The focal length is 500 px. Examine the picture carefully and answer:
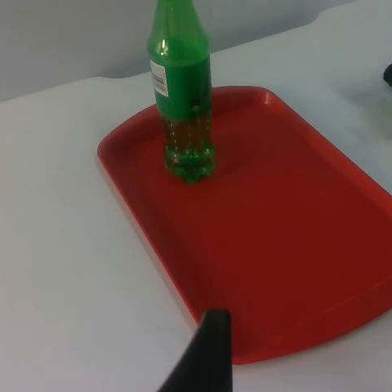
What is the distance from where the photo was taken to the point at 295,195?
1.872ft

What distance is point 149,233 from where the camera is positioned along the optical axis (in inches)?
21.01

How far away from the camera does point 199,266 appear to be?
0.505 metres

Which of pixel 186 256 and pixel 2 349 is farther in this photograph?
pixel 186 256

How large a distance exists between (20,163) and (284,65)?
413 mm

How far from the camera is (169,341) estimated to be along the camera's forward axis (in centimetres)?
45.0

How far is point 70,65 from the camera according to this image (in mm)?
741

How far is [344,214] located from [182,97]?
218mm

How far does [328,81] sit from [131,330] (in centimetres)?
47.6

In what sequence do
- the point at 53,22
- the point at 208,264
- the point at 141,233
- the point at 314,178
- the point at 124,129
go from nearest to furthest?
1. the point at 208,264
2. the point at 141,233
3. the point at 314,178
4. the point at 124,129
5. the point at 53,22

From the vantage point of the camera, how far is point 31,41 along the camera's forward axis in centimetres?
69.4

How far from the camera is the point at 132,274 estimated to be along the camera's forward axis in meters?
0.505

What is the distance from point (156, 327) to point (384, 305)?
0.210 meters

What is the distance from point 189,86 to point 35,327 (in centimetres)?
26.9

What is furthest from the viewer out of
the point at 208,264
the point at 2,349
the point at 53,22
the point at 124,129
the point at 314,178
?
the point at 53,22

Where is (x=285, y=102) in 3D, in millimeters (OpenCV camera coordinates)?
(126, -132, 706)

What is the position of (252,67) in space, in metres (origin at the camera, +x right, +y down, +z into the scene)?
(0.087, -0.199, 0.778)

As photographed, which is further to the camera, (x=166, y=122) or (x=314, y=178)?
(x=314, y=178)

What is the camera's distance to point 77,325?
0.468 m

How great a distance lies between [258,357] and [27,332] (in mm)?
212

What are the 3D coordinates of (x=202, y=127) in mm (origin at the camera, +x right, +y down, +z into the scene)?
(7, -74, 541)

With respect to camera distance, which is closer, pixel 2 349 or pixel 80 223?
pixel 2 349

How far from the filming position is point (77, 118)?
69.8cm
